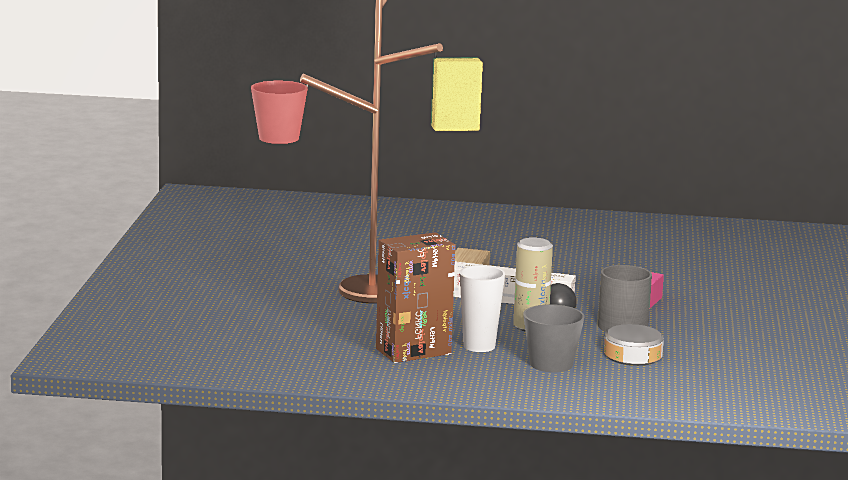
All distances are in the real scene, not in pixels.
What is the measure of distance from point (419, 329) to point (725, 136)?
91.2 cm

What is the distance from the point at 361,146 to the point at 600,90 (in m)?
0.44

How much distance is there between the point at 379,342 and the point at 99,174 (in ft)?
13.17

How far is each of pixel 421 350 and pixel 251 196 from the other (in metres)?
0.83

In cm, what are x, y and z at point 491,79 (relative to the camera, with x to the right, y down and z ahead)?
(11.9, -28.2, 363.6)

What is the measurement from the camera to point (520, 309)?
3079 millimetres

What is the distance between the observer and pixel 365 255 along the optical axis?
11.170 ft

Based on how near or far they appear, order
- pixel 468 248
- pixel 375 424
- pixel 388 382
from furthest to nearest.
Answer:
pixel 375 424
pixel 468 248
pixel 388 382

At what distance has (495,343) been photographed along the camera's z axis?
118.82 inches

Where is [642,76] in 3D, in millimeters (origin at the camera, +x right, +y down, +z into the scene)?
(381, -285, 3605)

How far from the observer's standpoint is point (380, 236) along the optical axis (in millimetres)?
3503

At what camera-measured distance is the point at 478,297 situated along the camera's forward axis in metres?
2.97

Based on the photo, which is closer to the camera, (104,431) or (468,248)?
(468,248)

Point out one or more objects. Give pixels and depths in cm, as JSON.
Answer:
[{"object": "can", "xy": [532, 276], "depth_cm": 305.5}, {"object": "box", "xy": [415, 297], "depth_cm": 293.3}]

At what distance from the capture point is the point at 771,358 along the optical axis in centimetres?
301.4

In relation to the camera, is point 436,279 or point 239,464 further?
point 239,464

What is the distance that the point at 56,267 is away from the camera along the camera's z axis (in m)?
5.95

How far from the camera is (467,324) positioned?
299.3cm
